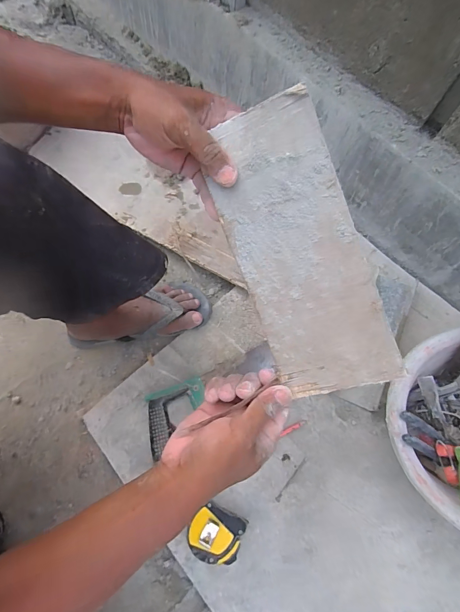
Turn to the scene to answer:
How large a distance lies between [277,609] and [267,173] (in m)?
0.560

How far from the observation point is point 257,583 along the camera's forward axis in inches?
19.76

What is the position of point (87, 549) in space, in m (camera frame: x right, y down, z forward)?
(-0.104, 0.178, 0.264)

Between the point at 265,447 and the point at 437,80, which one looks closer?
the point at 265,447

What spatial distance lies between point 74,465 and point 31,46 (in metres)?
0.560

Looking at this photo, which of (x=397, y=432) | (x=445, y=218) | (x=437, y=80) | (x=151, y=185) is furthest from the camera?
(x=151, y=185)

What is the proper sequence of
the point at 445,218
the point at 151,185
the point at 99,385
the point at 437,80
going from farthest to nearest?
the point at 151,185 → the point at 99,385 → the point at 445,218 → the point at 437,80

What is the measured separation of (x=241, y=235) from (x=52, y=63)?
201mm

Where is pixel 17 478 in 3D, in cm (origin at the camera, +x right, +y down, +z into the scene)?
(-33.7, 27.3, 56.9)

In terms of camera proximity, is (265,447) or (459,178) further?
(459,178)

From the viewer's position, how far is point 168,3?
718 millimetres

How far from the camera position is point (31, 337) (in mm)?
639

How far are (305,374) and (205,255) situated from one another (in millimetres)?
404

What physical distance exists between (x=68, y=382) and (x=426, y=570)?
2.011 feet

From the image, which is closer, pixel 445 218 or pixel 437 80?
pixel 437 80

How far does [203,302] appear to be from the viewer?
656 millimetres

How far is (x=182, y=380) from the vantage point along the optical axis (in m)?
0.615

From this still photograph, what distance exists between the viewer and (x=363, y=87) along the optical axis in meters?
0.566

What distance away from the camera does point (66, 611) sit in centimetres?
24.6

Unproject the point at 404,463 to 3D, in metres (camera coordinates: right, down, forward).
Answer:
(0.210, 0.189, 0.429)

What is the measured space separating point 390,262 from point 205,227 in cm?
35.9

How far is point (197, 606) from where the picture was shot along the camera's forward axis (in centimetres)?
51.3

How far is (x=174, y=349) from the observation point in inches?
25.19
